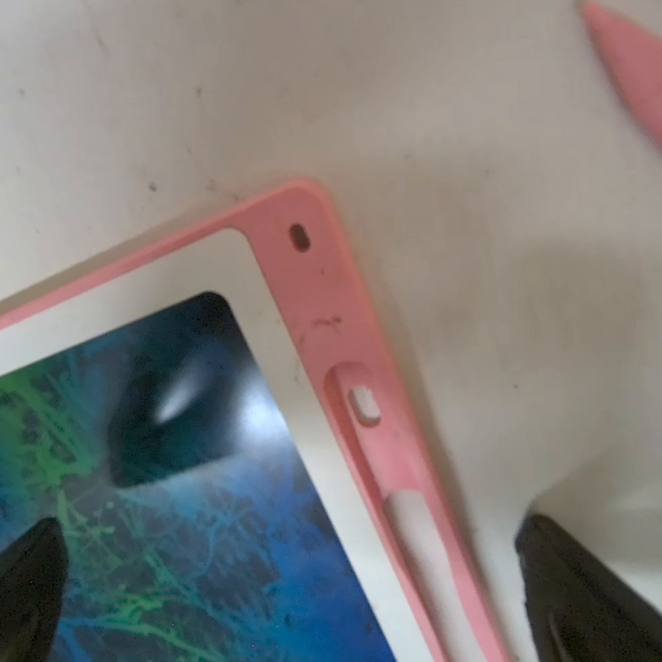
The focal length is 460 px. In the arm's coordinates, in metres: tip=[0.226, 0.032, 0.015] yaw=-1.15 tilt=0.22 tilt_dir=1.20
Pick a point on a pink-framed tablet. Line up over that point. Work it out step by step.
Pink-framed tablet: at (143, 407)
Where the gripper would land: (289, 521)
Gap right in the picture ~ -0.032 m
Gap up in the picture ~ 0.024 m
Picture right, in the arm's axes = (cos(yaw), sin(yaw)) = (cos(-1.15), sin(-1.15)) = (0.408, -0.913)
Picture up, in the arm's axes = (-sin(yaw), cos(yaw)) = (0.913, 0.408)
Move = gap right * picture right + gap up * picture up = -0.032 * (0.408, -0.913) + 0.024 * (0.913, 0.408) = (0.009, 0.039) m
Goal = tip + move = (0.226, 0.032) + (0.009, 0.039) = (0.235, 0.071) m
Length of the move = sqrt(0.009**2 + 0.039**2) = 0.040 m
Already lined up (within 0.02 m)? 0.040 >= 0.02, so no
